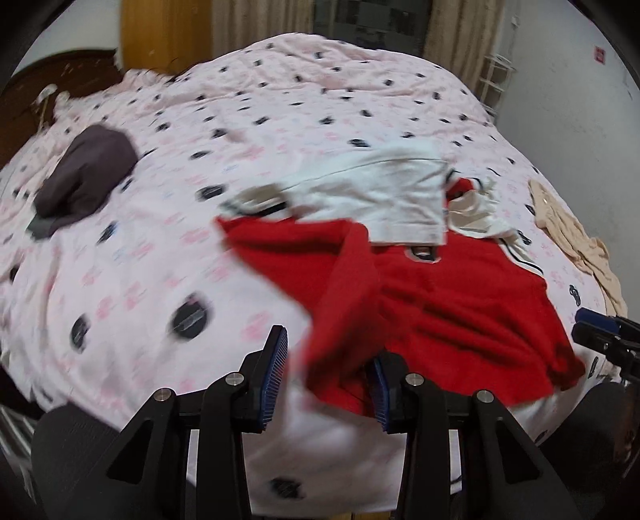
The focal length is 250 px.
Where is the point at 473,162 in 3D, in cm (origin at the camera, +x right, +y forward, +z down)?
(30.5, 38.6, -21.7)

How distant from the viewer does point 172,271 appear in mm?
167

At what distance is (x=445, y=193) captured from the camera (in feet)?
0.820

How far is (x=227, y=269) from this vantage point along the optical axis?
0.165 metres

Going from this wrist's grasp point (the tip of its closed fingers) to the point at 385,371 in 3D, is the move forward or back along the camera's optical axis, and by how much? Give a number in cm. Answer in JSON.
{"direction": "back", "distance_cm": 5.0}

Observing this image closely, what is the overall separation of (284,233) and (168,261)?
0.100m

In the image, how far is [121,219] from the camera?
0.675 feet

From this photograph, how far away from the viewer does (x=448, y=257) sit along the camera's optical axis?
205 millimetres

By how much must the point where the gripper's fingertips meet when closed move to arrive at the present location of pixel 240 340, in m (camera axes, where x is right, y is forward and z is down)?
(-0.048, 0.009, 0.007)

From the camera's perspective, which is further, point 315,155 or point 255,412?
point 315,155

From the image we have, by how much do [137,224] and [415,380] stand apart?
0.269 meters

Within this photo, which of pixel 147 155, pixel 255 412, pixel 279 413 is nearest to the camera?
pixel 255 412

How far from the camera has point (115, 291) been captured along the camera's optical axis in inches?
6.03

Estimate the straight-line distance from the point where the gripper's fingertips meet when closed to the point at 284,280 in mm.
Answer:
50

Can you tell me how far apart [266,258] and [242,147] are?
22.9 cm

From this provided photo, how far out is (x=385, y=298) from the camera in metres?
0.171

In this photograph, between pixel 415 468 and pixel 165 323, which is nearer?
pixel 415 468

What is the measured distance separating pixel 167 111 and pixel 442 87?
3.000 feet

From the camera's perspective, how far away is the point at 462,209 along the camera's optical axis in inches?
8.94

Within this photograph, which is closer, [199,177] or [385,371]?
[385,371]

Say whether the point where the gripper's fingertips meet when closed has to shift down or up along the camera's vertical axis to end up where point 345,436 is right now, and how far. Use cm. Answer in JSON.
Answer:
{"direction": "down", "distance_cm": 5.7}

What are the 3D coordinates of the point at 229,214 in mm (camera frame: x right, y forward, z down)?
(-72, 183, -45)

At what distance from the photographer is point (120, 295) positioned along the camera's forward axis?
15.1cm

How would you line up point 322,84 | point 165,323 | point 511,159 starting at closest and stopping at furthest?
point 165,323
point 511,159
point 322,84

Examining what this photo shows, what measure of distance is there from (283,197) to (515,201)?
1.333ft

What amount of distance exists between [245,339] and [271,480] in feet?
0.285

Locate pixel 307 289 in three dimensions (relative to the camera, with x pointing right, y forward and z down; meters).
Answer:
(-0.009, 0.158, 0.012)
